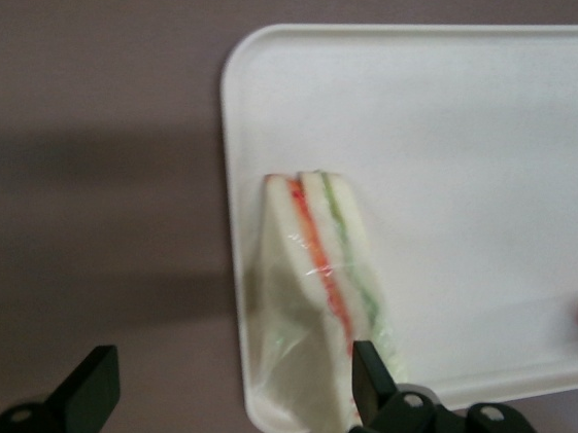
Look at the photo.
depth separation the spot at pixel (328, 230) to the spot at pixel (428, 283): 0.06 m
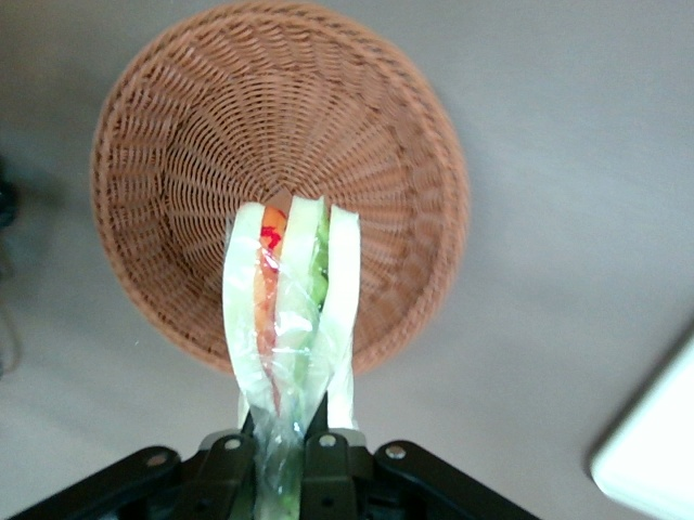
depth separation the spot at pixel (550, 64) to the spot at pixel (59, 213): 0.08 m
